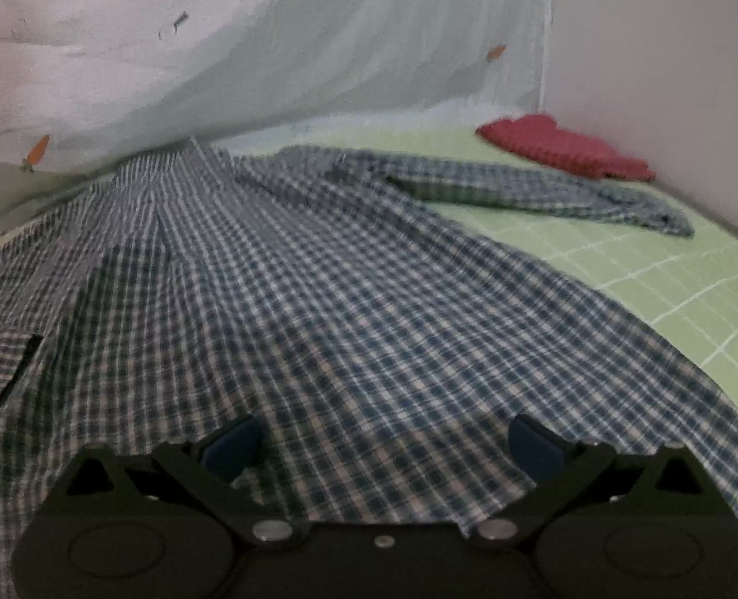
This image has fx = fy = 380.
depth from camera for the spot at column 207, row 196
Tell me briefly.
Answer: Roughly 0.345 meters from the viewpoint.
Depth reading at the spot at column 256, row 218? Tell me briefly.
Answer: Around 0.298 meters.
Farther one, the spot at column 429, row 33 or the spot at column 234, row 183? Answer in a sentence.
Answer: The spot at column 429, row 33, it's more distant.
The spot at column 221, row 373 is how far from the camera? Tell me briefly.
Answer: Maybe 0.158 meters.
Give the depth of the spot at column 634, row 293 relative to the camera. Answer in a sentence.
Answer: I'd say 0.216 meters.
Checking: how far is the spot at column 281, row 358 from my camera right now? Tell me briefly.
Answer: About 0.170 meters from the camera.
